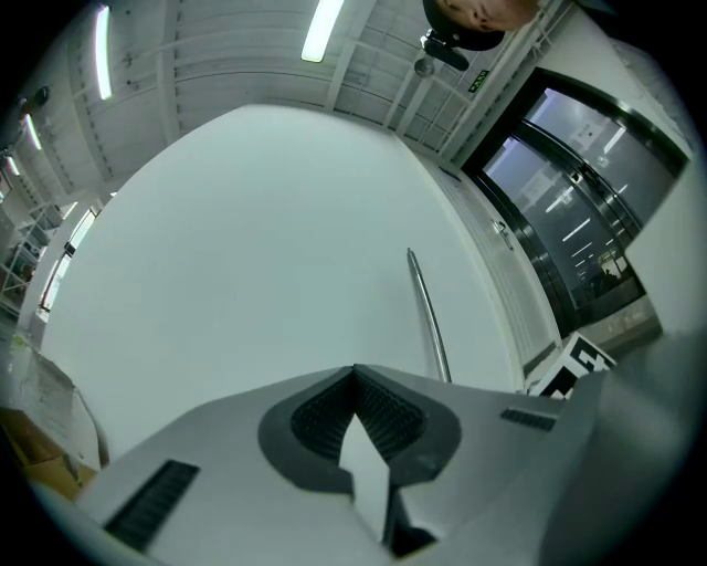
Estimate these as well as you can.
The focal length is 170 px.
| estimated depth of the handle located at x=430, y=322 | 37 cm |
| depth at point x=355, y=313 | 32 cm |
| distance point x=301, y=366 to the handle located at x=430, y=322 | 30 cm |
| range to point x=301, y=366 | 24 cm |
